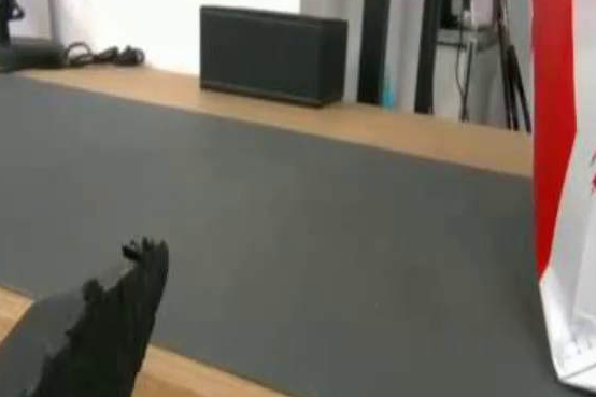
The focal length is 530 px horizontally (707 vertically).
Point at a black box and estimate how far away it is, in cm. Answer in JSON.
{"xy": [285, 57], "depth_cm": 77.3}
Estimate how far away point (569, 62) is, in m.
0.24
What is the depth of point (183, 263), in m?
0.35
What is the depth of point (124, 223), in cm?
39.4
